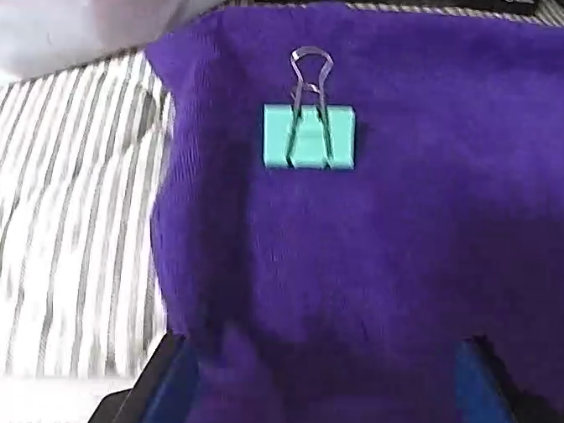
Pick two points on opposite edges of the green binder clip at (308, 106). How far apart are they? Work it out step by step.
Actual size: about 4.0 cm
Edges: (266, 106), (352, 108)
Size in the image = sqrt((352 - 266)^2 + (108 - 106)^2) = 86 px
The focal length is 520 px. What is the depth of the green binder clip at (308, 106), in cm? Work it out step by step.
Distance = focal length * actual size / size in the image = 520 * 4.0 / 86 = 24.2 cm
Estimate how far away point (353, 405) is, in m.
0.148
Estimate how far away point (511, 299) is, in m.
0.207
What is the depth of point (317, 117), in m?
0.232
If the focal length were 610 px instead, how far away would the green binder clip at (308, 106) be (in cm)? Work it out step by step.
Distance = focal length * actual size / size in the image = 610 * 4.0 / 86 = 28.4 cm
